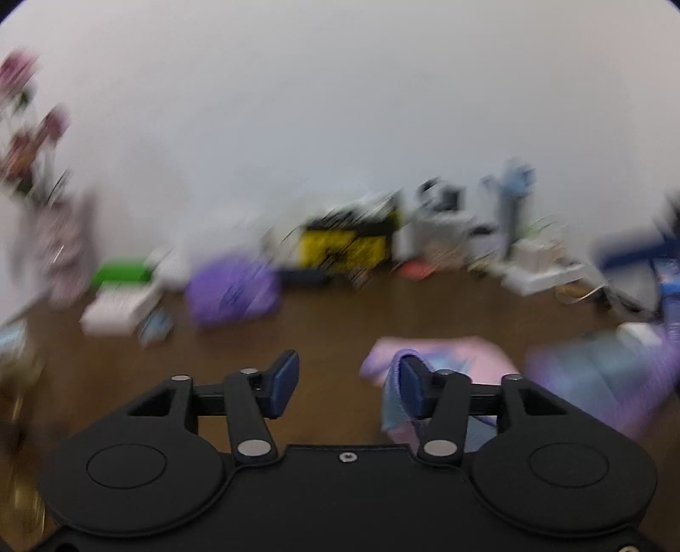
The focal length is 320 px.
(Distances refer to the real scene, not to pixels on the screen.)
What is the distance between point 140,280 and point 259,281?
28.0 centimetres

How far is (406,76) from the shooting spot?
1.944 feet

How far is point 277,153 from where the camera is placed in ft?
2.058

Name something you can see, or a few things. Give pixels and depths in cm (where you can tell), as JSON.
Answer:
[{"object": "water bottle", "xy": [514, 191]}, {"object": "power strip", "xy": [540, 276], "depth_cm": 53.9}, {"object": "yellow-black box", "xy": [344, 246], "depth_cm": 63.2}, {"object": "green box", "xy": [123, 271], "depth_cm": 54.6}, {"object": "white box", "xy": [119, 307], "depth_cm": 44.9}, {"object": "brown table", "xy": [340, 327], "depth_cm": 45.8}]

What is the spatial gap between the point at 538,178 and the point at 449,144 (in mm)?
282

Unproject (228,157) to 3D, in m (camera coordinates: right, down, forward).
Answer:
(-0.256, -0.264, 0.613)

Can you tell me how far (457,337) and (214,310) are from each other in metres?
0.353

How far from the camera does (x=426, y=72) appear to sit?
59.2cm

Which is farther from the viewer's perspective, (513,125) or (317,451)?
(513,125)

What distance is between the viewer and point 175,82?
0.525 m

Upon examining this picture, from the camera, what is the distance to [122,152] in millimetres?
559

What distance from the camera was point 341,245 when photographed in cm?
63.1

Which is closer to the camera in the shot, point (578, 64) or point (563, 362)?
point (563, 362)

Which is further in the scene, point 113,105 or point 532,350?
point 113,105

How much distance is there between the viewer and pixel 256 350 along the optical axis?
0.400m

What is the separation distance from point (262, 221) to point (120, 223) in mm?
368

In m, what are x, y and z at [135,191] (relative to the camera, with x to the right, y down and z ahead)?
(-0.493, -0.206, 0.599)

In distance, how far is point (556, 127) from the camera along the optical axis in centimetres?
66.1
